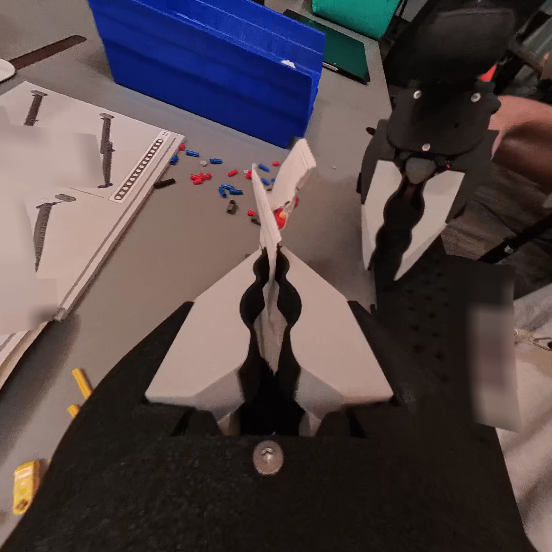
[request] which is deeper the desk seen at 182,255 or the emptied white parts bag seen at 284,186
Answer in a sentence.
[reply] The desk sits farther back.
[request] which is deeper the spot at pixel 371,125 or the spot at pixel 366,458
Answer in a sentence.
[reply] The spot at pixel 371,125 sits farther back.
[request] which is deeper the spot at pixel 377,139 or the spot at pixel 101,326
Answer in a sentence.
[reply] The spot at pixel 377,139 sits farther back.
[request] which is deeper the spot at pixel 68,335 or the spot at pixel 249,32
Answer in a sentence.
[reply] The spot at pixel 249,32 sits farther back.
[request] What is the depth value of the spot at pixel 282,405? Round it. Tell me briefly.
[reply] About 20 cm.
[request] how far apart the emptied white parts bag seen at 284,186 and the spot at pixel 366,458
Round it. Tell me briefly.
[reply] 11 cm
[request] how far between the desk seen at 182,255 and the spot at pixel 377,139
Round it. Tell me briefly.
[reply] About 21 cm.
